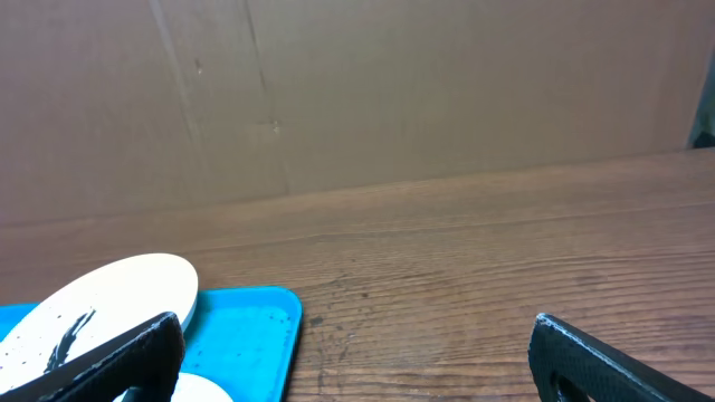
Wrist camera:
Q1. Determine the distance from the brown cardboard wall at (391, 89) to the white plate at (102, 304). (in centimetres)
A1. 47.2 centimetres

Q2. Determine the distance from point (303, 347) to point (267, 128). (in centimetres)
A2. 38.2 centimetres

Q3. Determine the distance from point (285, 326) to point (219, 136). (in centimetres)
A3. 38.2 centimetres

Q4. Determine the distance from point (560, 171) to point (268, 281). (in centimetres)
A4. 47.7 centimetres

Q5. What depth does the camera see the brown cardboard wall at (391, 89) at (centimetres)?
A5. 56.2 centimetres

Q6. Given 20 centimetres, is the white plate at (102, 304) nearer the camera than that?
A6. no

